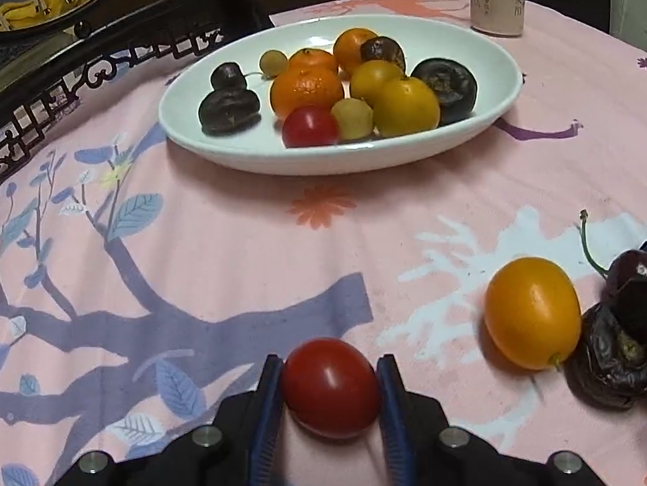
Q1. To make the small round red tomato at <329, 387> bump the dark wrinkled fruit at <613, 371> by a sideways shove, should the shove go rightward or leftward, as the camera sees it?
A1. rightward

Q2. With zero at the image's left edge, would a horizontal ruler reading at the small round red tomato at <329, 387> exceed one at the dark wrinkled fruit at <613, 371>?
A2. no

